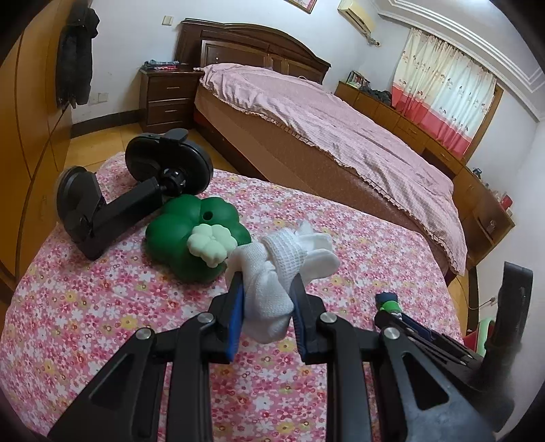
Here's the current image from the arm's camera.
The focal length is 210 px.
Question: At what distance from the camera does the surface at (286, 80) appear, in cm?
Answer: I'd estimate 157.2 cm.

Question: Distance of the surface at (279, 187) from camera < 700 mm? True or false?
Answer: True

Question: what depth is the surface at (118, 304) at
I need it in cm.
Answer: About 12.2 cm.

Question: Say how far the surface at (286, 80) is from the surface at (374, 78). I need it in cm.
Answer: They're about 211.7 cm apart.

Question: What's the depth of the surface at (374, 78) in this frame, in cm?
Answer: About 248.2 cm.

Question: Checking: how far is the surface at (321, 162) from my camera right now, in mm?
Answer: It's roughly 807 mm from the lens.

